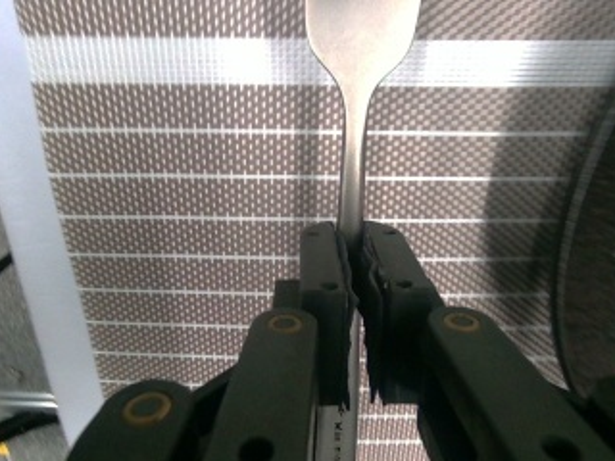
Would you say the striped placemat located at x=193, y=193 lies more than 6.7 cm from where the camera is? True or false?

true

Under 5 cm from the camera, point x=304, y=154? True or false?

false

What is the distance between the camera and point x=112, y=254, in cm?

13.2 cm

For my depth test, please say which of point x=152, y=83 and point x=89, y=417 is the farther object.

point x=89, y=417

Checking: how far is the metal fork located at x=350, y=135 from my camera right now, in cm?

10.2 cm

Depth of point x=123, y=112 from the viewer, in cm?

11.4 cm

Is point x=75, y=29 at a shallower depth than point x=87, y=294? True or false?

true

